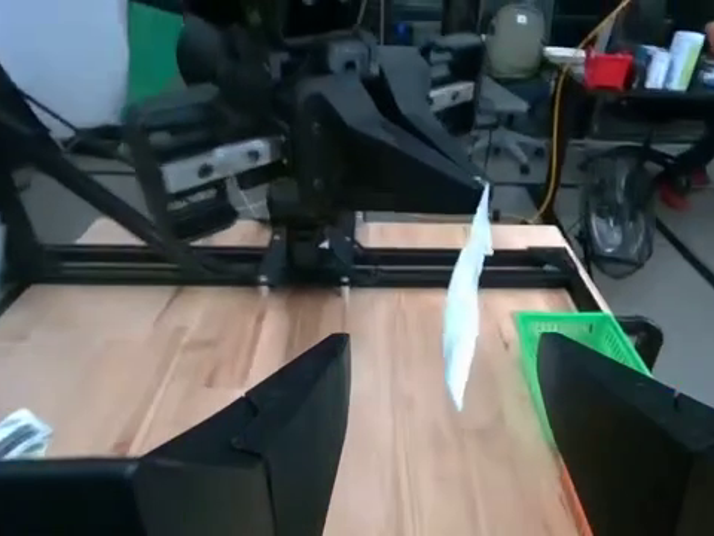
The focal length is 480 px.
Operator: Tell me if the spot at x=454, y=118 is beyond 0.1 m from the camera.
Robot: yep
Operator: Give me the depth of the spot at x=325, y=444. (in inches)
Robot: 3.3 in
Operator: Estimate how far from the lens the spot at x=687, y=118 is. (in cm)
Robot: 220.9 cm
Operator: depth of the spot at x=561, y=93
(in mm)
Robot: 2284 mm
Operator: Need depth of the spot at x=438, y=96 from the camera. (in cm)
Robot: 24.6 cm
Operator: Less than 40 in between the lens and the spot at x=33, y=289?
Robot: yep
